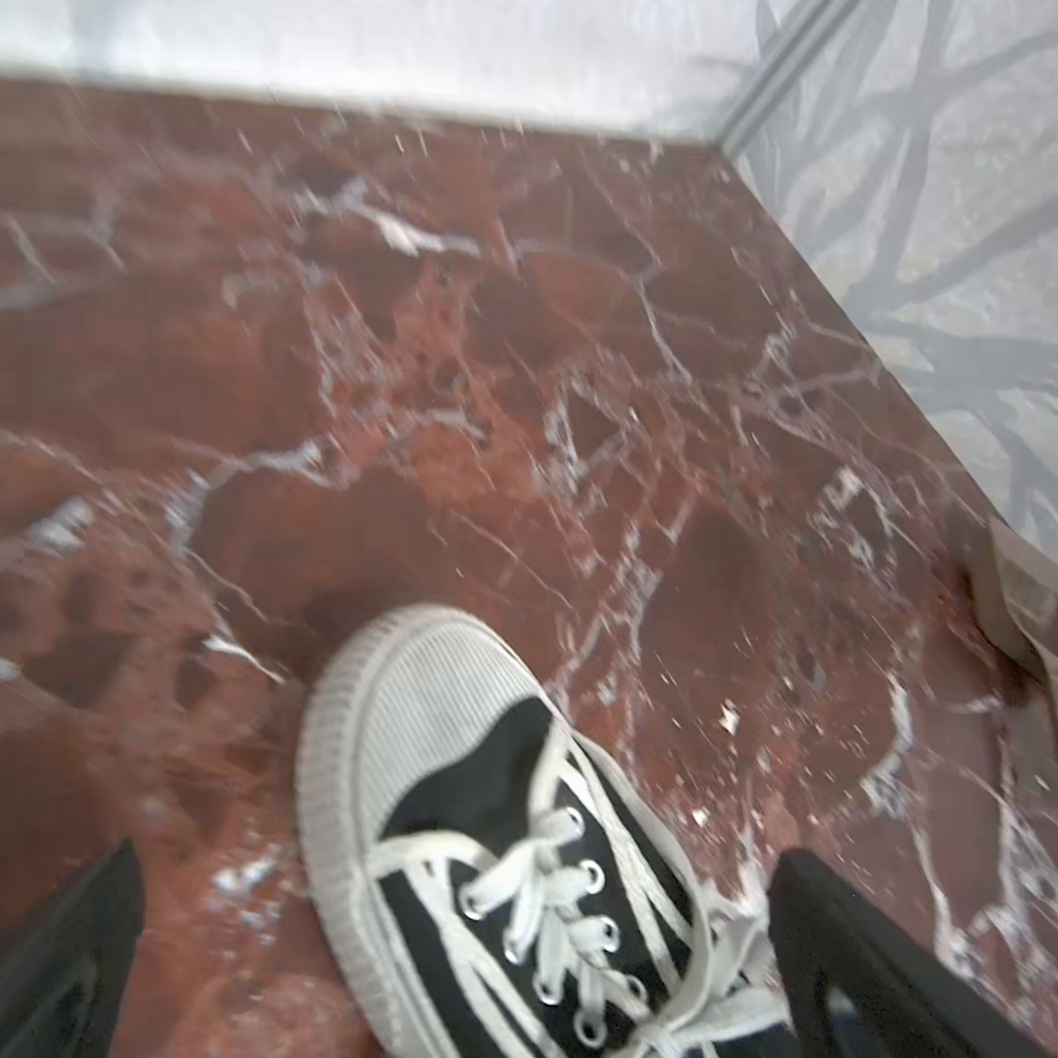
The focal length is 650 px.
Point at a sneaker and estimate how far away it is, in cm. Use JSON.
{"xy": [510, 899], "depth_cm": 18.6}
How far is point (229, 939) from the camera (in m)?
0.19
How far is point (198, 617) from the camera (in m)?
0.22
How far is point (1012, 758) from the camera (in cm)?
38.7
